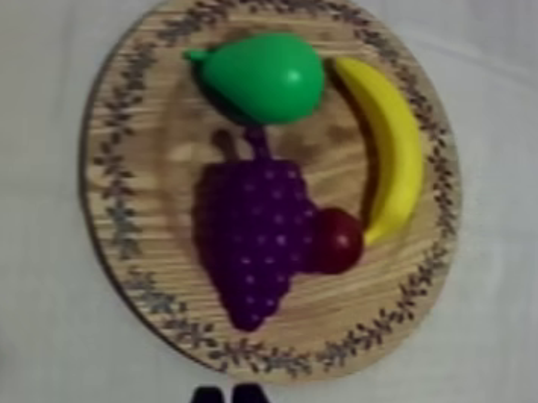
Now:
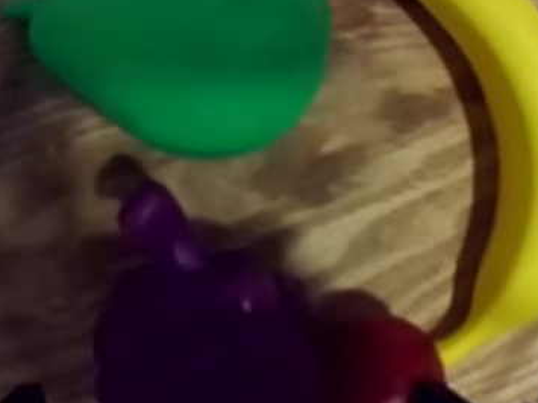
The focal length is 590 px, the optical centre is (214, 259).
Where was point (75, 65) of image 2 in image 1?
[231, 77]
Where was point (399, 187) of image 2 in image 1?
[335, 165]
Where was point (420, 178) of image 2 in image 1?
[344, 163]
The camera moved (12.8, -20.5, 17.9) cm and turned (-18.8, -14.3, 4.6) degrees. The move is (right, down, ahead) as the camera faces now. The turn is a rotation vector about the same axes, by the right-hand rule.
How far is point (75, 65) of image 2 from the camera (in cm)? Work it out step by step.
Same point in image 1: (231, 77)
Lens distortion: too large to triangulate
Estimated depth ≈ 15.1 cm
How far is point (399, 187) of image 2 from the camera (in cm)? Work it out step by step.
Same point in image 1: (335, 165)
Lens distortion: too large to triangulate
Estimated depth ≈ 20.3 cm
